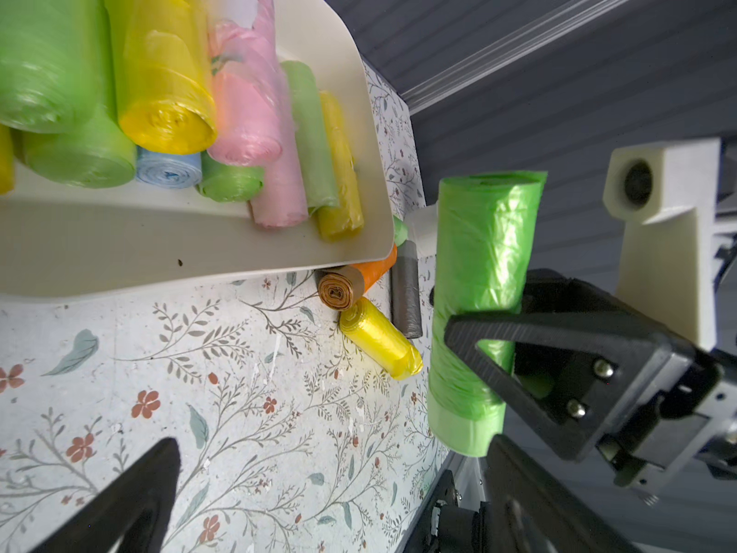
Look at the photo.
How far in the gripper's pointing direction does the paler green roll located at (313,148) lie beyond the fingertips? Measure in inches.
For the fingertips to be even with the paler green roll located at (313,148), the arm must advance 10 in.
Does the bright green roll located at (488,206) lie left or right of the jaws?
Measured against the claw, the bright green roll located at (488,206) lies right.
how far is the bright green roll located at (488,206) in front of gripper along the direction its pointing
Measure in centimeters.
Ignoring sideways offset, the bright green roll located at (488,206) is ahead of the fingertips along the approach axis by 6 cm.
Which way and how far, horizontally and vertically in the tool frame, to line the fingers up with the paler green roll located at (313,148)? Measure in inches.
To center the paler green roll located at (313,148) on the tool axis, the gripper moves 1 in to the left and 2 in up.
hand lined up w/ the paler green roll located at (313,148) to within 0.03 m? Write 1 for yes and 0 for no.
0
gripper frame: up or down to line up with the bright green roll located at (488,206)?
For pointing at the bright green roll located at (488,206), the required vertical shift in the gripper's own frame is up.
